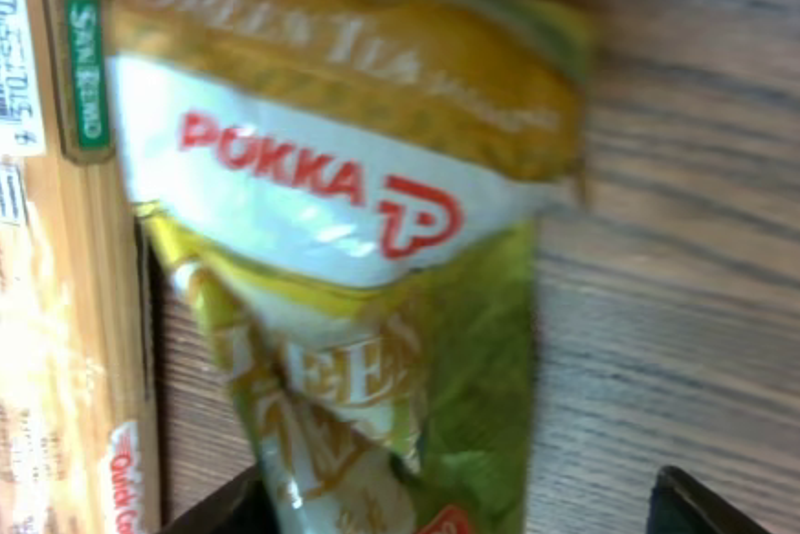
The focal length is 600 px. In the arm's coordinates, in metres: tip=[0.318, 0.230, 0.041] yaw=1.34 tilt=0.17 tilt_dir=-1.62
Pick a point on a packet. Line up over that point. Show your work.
Packet: at (347, 92)
Spot straight below the gripper: (498, 340)
Offset right in the image ≈ -0.016 m
Offset up in the image ≈ 0.061 m
Image right, in the arm's axes = (cos(yaw), sin(yaw)) = (cos(1.34), sin(1.34)) = (0.229, 0.973)
Image up, in the arm's axes = (-sin(yaw), cos(yaw)) = (-0.973, 0.229)
Move = offset right * image right + offset up * image up = -0.016 * (0.229, 0.973) + 0.061 * (-0.973, 0.229) = (-0.063, -0.002) m
New position = tip + move = (0.318, 0.230) + (-0.063, -0.002) = (0.255, 0.228) m
Length of the move = sqrt((-0.063)^2 + (-0.002)^2) = 0.063 m
Lined up before the move (within 0.02 m)? 0.063 >= 0.02, so no
